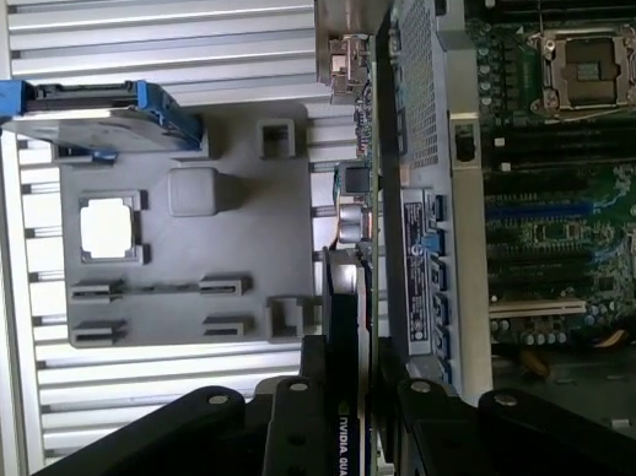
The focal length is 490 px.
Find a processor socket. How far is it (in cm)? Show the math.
Pixel: (588, 63)
Edge pixels: (585, 29), (589, 117)
Size in the image = sqrt((589 - 585)^2 + (117 - 29)^2) = 88 px
Real size ≈ 7.4 cm
Distance from the camera = focal length * real size / size in the image = 490 * 7.4 / 88 = 41.2 cm
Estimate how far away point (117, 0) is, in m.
0.426
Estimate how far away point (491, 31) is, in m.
0.405
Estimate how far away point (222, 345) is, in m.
0.431
